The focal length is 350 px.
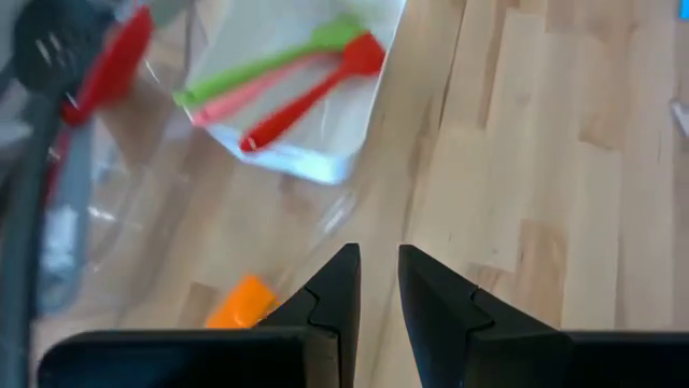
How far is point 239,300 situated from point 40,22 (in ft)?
0.88

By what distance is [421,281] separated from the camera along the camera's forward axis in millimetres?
80

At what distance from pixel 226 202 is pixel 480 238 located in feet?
0.75

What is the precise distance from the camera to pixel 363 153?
32.9cm

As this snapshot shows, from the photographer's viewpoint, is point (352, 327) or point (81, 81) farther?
point (81, 81)

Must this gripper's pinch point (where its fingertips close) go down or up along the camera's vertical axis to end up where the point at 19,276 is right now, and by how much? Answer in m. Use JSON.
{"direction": "down", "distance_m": 0.022}

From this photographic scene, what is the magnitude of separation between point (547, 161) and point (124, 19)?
14.85 inches

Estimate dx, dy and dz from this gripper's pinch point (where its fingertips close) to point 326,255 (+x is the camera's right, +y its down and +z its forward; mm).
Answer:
(-28, 32, 193)

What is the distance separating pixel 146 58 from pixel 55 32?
8.1 cm

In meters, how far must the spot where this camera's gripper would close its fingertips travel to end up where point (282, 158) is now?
0.19

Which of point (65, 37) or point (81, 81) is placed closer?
point (81, 81)

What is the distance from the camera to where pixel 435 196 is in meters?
0.32

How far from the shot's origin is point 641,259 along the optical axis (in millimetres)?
303

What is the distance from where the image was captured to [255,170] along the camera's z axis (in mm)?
323

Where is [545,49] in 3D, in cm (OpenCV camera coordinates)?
(20.8, -15.6, 36.3)

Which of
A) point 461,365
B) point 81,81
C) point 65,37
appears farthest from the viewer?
point 65,37

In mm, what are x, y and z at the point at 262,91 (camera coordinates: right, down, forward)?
(-68, -85, 278)

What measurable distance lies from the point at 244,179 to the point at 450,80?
8.86 inches

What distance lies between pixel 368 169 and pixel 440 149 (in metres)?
0.07

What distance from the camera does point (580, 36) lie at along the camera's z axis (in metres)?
0.37

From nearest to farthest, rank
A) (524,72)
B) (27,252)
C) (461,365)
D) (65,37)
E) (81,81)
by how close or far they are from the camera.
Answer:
(461,365), (27,252), (81,81), (65,37), (524,72)

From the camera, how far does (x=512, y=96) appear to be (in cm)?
34.7

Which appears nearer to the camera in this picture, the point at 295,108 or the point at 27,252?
the point at 27,252

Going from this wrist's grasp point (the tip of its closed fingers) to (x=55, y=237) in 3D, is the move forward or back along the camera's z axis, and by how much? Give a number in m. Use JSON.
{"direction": "forward", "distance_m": 0.086}

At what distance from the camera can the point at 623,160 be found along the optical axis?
1.078 feet

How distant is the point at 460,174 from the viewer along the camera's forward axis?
0.32m

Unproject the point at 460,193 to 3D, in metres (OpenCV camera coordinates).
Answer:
(0.103, -0.004, 0.319)
